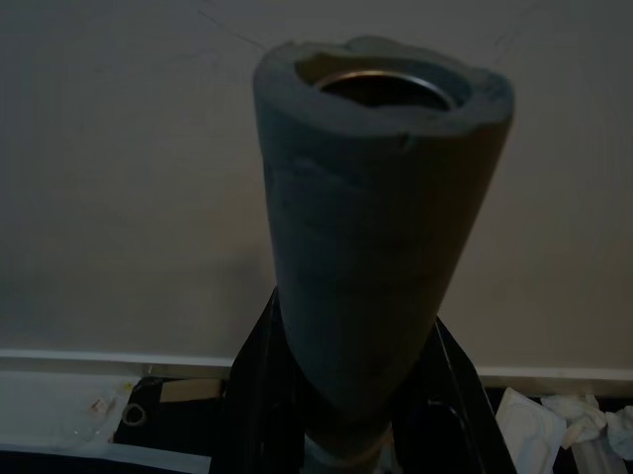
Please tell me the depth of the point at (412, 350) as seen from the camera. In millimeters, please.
approx. 65 mm
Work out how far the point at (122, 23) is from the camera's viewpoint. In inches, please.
approx. 12.1 in
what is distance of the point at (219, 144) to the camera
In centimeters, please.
approx. 38.8 cm
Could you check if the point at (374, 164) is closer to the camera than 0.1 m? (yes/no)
yes
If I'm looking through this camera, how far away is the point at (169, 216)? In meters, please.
approx. 0.477 m
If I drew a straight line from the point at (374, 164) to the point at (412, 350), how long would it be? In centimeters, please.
approx. 3.2 cm
